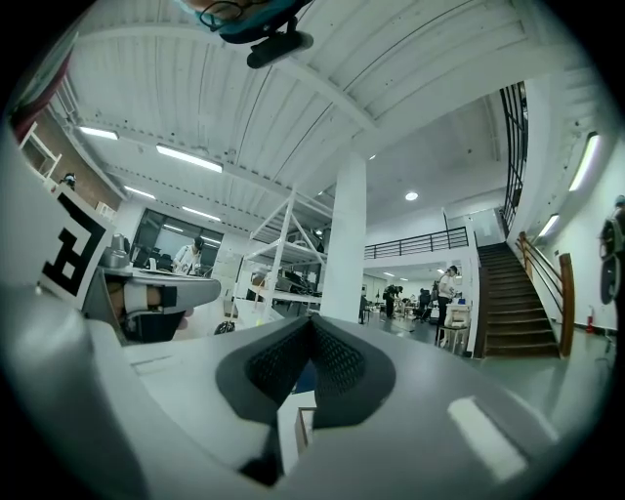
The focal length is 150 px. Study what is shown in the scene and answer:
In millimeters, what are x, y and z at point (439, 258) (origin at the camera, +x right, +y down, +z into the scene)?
(4783, 491, 4523)

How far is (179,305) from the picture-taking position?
10.5 cm

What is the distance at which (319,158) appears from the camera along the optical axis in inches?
79.59

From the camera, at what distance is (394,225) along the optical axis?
674.8 centimetres

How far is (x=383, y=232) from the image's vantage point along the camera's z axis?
707.5cm

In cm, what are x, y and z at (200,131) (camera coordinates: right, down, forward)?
(-169.3, -172.9, 157.8)

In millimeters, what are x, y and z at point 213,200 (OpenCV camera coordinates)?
(-2818, -1270, 3659)

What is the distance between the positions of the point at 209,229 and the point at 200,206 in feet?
4.69

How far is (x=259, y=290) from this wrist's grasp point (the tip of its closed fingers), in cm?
127.3

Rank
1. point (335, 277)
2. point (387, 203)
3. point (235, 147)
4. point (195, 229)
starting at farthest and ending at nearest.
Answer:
point (387, 203) → point (195, 229) → point (235, 147) → point (335, 277)

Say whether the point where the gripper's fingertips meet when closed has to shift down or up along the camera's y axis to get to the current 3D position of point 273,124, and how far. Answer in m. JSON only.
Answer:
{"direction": "up", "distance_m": 1.588}

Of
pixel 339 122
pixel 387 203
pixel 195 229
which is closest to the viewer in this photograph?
pixel 339 122

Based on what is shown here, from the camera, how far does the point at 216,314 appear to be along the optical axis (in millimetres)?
2996

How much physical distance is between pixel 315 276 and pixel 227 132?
6914 millimetres

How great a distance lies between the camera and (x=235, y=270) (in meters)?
5.19

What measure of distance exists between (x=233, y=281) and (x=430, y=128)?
838.2 cm

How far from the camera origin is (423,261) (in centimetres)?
502.6

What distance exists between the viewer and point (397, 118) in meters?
1.07

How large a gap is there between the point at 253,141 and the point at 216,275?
15.925ft

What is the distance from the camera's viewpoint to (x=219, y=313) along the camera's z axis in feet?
10.26

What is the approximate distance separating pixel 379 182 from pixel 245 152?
5404 millimetres

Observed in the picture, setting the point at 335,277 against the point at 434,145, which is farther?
the point at 434,145

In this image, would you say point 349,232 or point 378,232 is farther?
point 378,232

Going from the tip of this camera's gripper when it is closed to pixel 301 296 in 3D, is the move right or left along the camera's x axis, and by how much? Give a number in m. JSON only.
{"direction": "left", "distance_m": 0.092}

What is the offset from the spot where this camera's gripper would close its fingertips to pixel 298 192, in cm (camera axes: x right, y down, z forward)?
(-12.1, -53.0, 119.2)

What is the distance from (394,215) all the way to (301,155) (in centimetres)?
643.1
